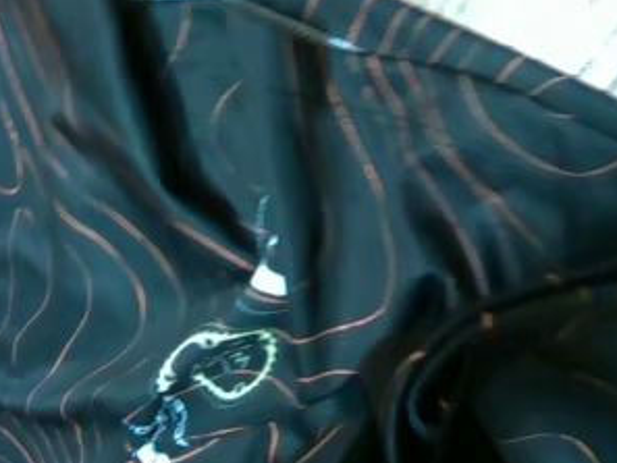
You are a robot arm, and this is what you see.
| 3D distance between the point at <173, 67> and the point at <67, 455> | 15.3 cm |
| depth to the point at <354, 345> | 19.2 cm |
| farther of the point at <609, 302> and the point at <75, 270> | the point at <75, 270> |
